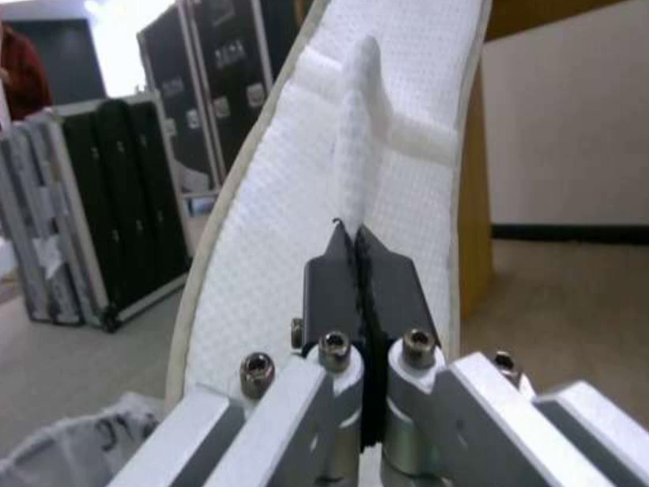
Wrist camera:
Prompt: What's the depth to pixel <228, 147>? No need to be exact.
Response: 288 cm

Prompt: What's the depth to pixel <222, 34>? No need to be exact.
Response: 262 cm

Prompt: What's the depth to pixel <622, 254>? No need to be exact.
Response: 113 cm

